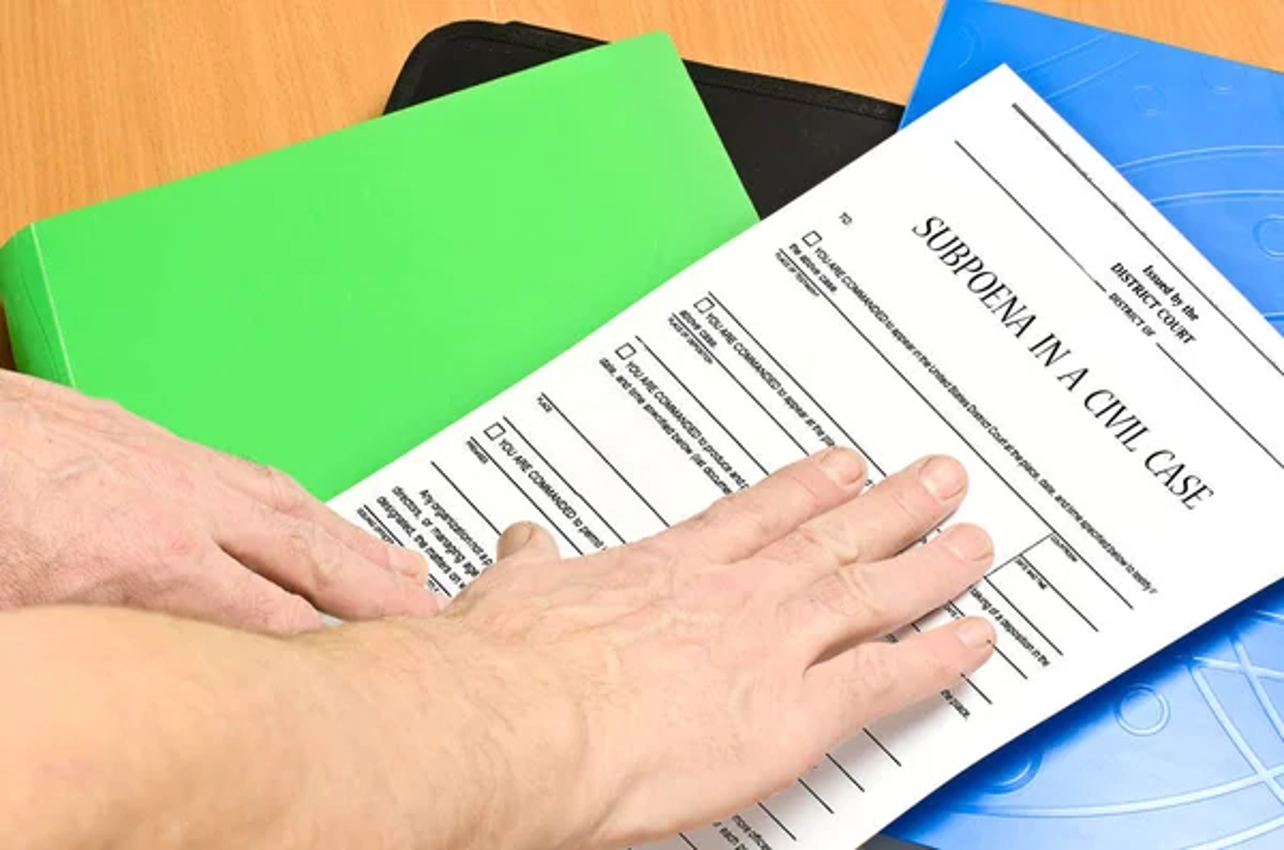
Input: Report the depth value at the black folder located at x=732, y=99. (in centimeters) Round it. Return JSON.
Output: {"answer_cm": 91}
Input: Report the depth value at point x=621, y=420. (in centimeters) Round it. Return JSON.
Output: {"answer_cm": 81}
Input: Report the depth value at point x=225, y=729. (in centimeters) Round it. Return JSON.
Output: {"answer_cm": 57}
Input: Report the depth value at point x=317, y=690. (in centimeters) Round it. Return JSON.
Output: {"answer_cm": 60}
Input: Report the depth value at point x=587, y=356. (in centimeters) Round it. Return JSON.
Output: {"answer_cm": 83}
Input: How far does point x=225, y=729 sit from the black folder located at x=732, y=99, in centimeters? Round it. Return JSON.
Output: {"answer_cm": 43}
